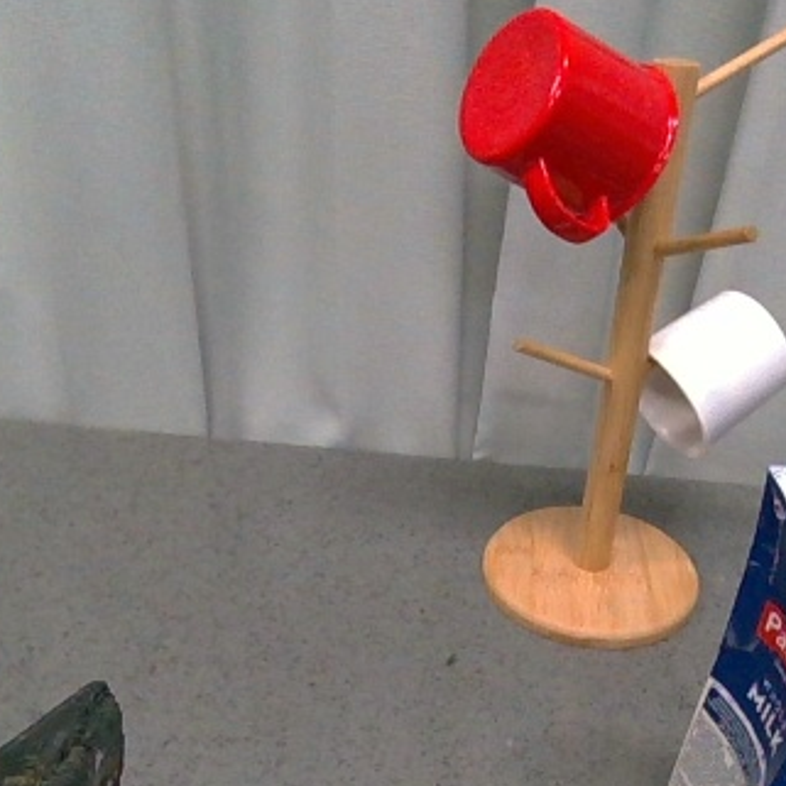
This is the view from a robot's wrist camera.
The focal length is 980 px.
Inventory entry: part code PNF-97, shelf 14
1. fingertips to the red cup near (569, 118), forward component along the approach axis only? No need to be exact. Don't use digits.
Three hundred fifty-two millimetres
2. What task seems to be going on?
The gripper seems to be hanging mugs on a stand or taking them off.
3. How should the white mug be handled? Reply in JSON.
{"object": "white mug", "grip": "hold the body gently but firmly", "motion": "slide it along the peg until the handle is clear", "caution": "avoid tipping the stand"}
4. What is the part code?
PNF-97
5. With depth held fixed, what translation aligns the gripper with the red cup near (569, 118)? No need to be exact. Don't use digits.
Right: forty-seven millimetres, up: eighteen millimetres
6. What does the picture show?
A wooden stand holds a red mug and a white mug on a grey surface in front of a pale curtain, with part of a blue milk carton at the right edge.
